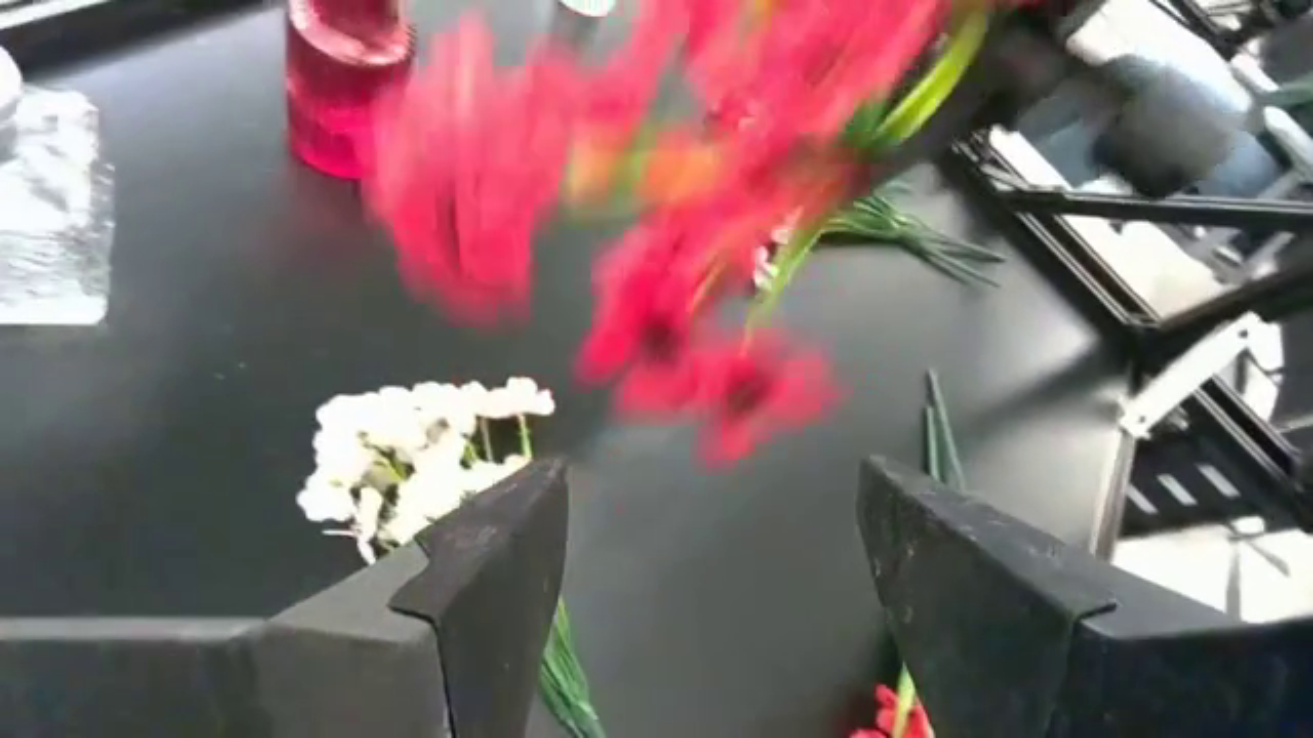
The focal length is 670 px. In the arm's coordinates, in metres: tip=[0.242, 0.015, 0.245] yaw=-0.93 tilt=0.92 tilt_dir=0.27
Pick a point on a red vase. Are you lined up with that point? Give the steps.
Red vase: at (349, 33)
Spot straight below the gripper: (451, 642)
Offset right in the image ≈ -0.103 m
Offset up in the image ≈ 0.260 m
Image right, in the arm's axes = (cos(yaw), sin(yaw)) = (cos(-0.93), sin(-0.93)) = (0.598, -0.802)
Image up, in the arm's axes = (-sin(yaw), cos(yaw)) = (0.802, 0.598)
Move = offset right · image right + offset up · image up = -0.103 · (0.598, -0.802) + 0.260 · (0.802, 0.598) = (0.147, 0.238) m
New position = tip + move = (0.242, 0.015) + (0.147, 0.238) = (0.389, 0.253) m
Distance to move = √(0.147² + 0.238²) = 0.280 m
Lined up (within 0.02 m)? 0.280 ≥ 0.02, so no
